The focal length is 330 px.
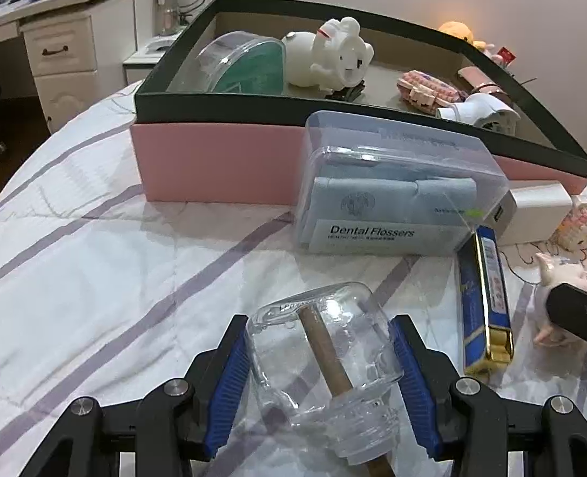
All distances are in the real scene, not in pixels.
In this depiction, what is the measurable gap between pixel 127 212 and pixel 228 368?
0.102 metres

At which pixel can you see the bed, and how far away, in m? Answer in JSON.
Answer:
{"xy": [109, 271], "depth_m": 0.128}

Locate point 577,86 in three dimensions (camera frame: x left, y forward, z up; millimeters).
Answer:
(-1308, 1005, 721)

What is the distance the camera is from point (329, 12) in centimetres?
27.9

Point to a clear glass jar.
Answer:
(326,356)

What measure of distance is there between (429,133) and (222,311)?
11.2cm

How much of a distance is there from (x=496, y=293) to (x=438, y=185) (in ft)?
0.191

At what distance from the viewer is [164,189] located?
153mm

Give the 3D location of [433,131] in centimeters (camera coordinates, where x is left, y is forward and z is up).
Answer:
(-6.0, 12.9, 4.6)

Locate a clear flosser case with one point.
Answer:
(396, 189)

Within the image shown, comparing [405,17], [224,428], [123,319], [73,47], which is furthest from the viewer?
[405,17]

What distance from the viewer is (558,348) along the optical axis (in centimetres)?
13.0

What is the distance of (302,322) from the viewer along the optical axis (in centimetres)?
11.7

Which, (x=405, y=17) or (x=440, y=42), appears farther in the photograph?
(x=405, y=17)

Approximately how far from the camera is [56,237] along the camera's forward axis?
13.4 cm

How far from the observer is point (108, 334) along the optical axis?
0.111m

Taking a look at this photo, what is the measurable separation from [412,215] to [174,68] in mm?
150

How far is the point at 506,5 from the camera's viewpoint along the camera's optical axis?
0.856m

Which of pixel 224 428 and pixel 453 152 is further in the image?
pixel 453 152

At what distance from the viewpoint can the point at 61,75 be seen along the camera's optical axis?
760mm
